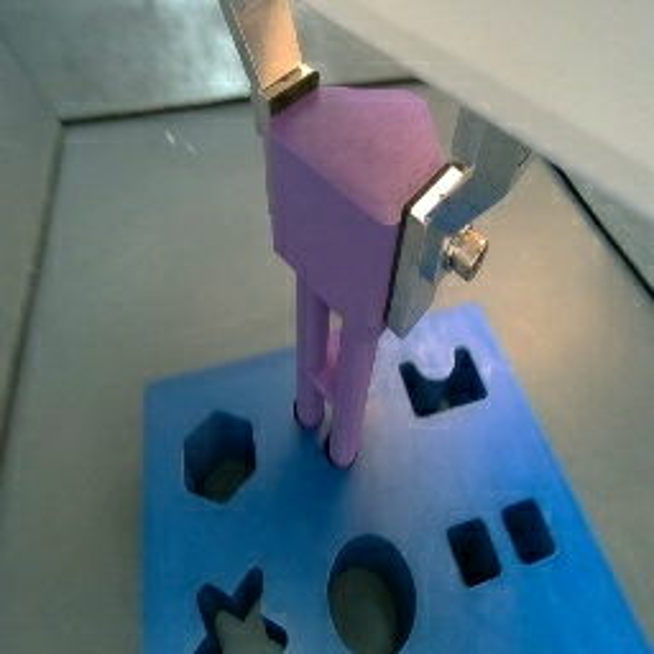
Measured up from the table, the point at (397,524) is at 5 cm.
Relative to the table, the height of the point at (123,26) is 6 cm.
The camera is 25 cm above the table.
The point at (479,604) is 5 cm above the table.
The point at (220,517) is 5 cm above the table.
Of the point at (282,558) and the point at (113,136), the point at (113,136) is lower.
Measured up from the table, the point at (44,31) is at 6 cm.
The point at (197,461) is 3 cm above the table.
